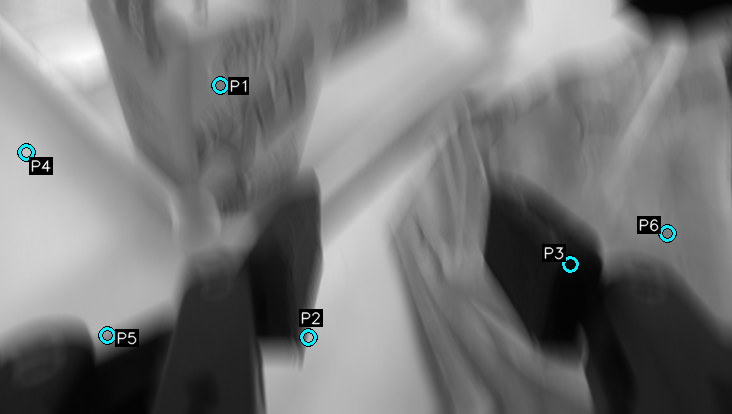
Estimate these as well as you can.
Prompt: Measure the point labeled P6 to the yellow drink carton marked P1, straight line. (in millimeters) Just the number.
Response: 150

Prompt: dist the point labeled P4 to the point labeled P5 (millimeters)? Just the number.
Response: 96

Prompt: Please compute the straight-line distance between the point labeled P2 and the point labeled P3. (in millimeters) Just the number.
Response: 123

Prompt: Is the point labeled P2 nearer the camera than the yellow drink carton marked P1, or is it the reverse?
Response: yellow drink carton marked P1

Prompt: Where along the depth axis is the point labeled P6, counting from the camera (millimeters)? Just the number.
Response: 123

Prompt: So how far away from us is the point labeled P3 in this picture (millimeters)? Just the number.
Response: 73

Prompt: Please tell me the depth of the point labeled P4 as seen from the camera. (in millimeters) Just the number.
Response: 170

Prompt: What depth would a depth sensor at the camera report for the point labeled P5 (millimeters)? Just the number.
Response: 145

